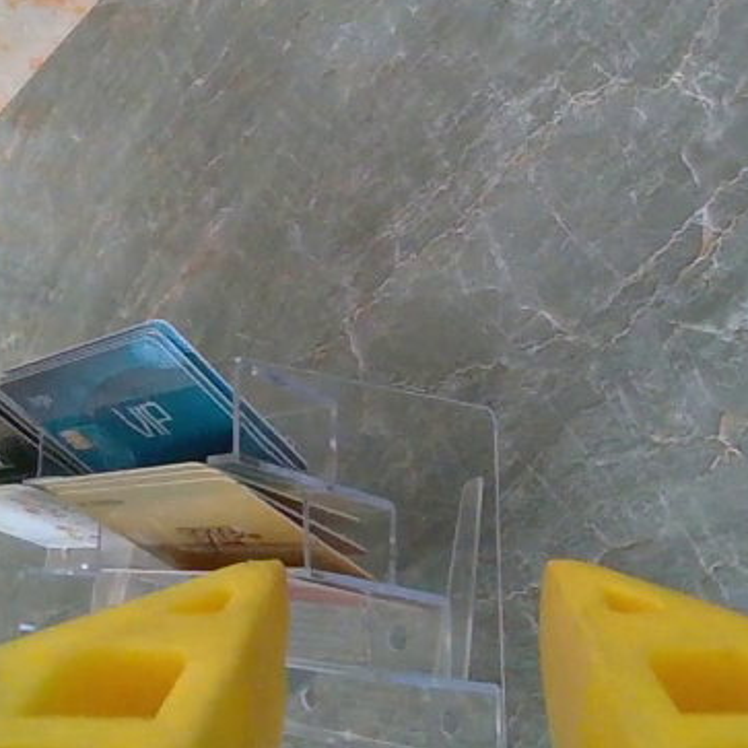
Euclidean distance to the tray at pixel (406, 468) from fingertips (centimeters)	18.0
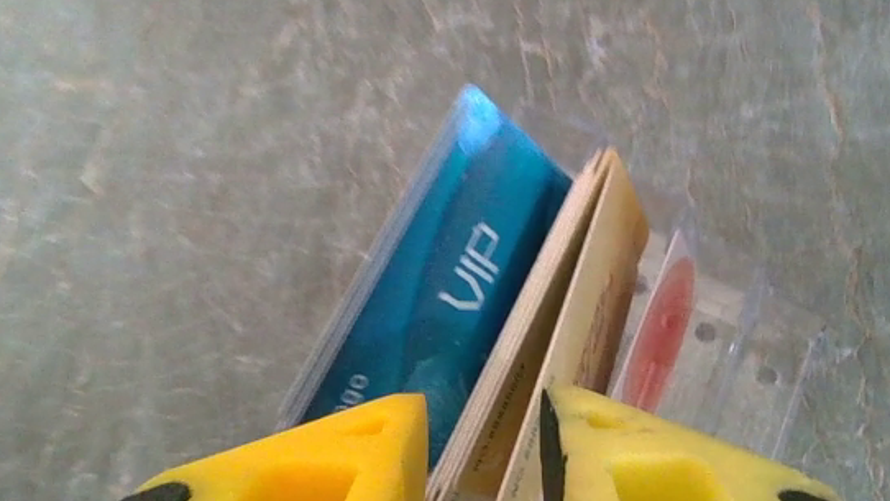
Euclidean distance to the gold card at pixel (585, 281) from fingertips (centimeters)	6.3
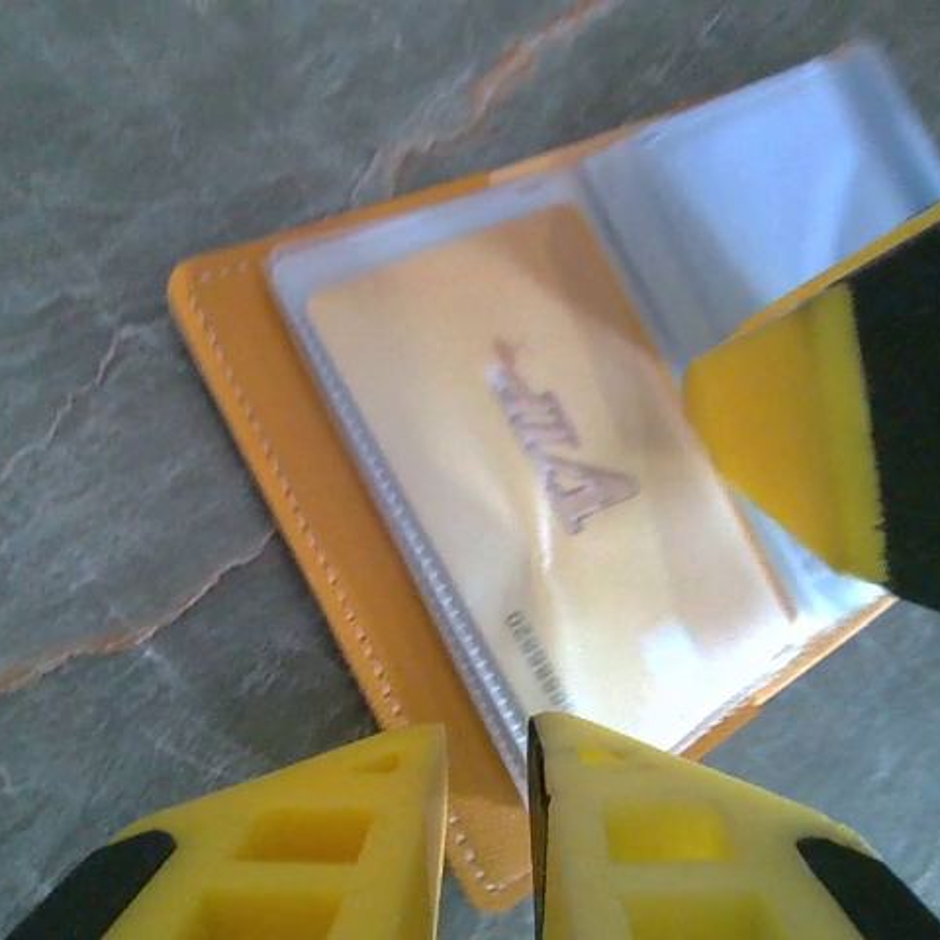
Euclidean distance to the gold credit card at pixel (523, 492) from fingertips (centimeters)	4.2
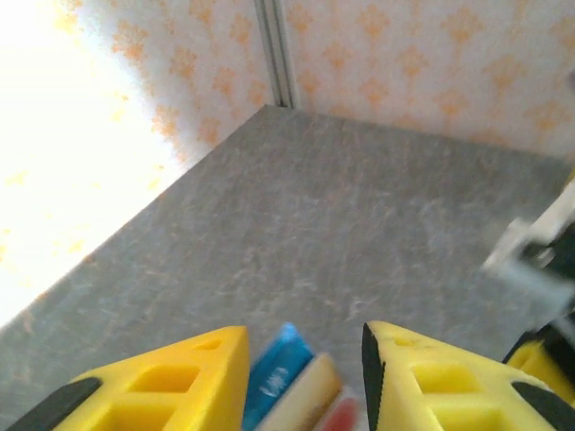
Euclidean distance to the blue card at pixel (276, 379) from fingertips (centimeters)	20.1
